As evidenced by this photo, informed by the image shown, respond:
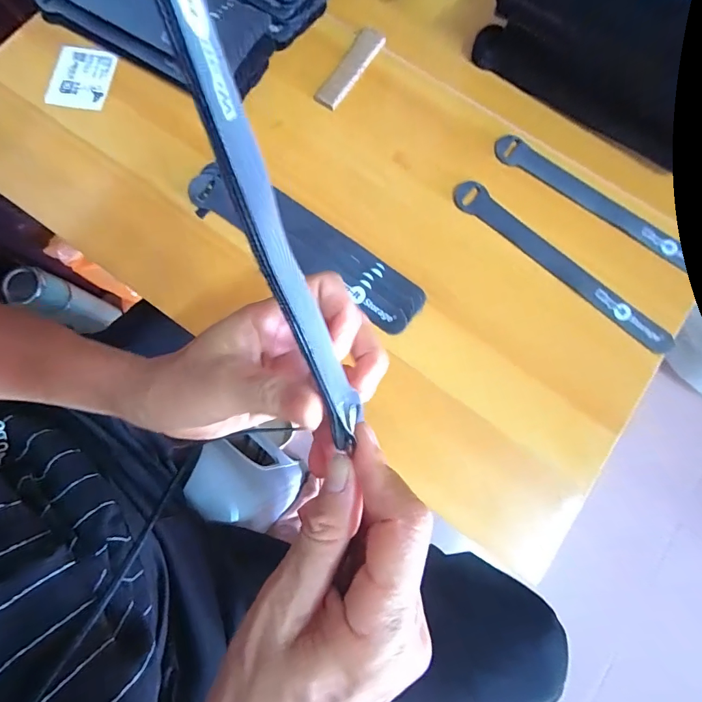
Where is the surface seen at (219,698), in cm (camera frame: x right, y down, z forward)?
(-4.6, 12.2, 13.6)

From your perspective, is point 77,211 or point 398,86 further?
point 398,86

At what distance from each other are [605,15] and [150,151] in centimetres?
37.3

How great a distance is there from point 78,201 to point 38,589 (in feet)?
0.907

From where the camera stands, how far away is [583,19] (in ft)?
0.998

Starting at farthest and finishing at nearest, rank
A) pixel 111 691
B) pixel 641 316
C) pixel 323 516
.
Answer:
pixel 641 316 → pixel 111 691 → pixel 323 516

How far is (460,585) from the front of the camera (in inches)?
15.95

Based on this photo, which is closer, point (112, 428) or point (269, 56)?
point (269, 56)

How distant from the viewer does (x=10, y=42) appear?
13.50 inches

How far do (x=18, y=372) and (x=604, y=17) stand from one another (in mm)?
484

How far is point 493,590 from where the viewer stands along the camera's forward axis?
1.314 ft

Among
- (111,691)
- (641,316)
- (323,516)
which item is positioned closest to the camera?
(323,516)

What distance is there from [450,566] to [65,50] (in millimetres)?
617

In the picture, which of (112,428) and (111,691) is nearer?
(111,691)

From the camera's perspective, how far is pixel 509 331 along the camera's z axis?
30.1 cm

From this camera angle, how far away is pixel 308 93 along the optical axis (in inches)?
13.24

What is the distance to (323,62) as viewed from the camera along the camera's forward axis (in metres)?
0.343

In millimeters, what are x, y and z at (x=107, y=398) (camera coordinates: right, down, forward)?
(-136, 26, 217)

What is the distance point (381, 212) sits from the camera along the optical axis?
0.317 metres

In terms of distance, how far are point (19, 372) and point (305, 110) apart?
0.950 ft

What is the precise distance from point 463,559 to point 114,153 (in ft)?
1.699

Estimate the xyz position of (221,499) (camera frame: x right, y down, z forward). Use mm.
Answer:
(-158, 181, 471)

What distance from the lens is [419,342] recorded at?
296 millimetres
